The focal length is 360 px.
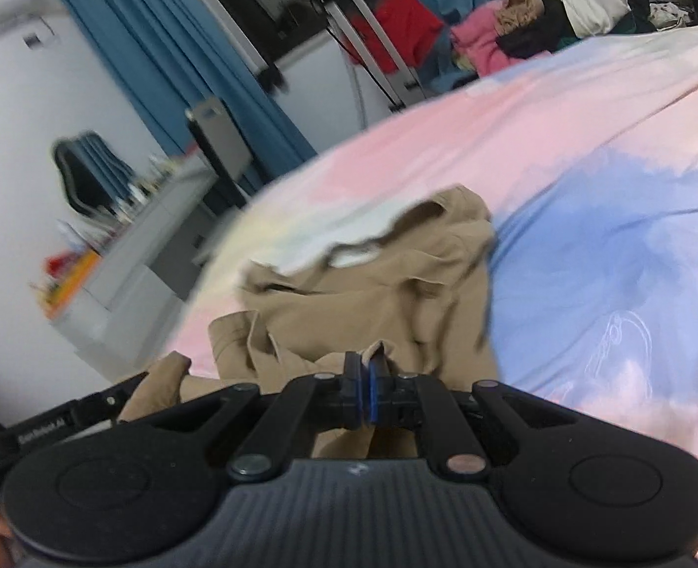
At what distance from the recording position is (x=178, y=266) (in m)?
1.707

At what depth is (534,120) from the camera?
1.175 feet

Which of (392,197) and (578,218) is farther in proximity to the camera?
(392,197)

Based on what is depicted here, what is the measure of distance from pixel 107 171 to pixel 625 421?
193.3cm

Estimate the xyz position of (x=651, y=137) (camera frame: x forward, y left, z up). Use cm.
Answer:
(25.8, -30.8, 14.7)

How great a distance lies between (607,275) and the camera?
223 mm

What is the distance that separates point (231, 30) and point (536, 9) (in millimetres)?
1366

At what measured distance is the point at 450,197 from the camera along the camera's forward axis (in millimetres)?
334

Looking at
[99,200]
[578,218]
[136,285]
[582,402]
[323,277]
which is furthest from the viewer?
[99,200]

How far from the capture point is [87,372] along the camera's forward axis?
1.217 metres

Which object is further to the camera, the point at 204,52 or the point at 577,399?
the point at 204,52

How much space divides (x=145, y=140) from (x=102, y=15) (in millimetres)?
823

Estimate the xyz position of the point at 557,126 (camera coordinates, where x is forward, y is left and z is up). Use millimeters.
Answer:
(335, -232, 174)

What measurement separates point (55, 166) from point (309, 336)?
167.6 cm

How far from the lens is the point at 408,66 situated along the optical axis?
1.111 metres

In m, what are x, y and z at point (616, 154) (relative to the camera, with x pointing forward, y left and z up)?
(0.274, -0.262, 0.125)

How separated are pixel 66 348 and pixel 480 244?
1.568 m

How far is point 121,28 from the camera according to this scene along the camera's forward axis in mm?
1306

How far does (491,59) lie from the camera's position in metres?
0.977

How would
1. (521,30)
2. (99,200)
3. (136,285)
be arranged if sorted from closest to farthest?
1. (521,30)
2. (136,285)
3. (99,200)

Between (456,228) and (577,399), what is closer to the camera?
(577,399)

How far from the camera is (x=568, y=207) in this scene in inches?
11.03

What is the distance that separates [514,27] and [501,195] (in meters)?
0.970
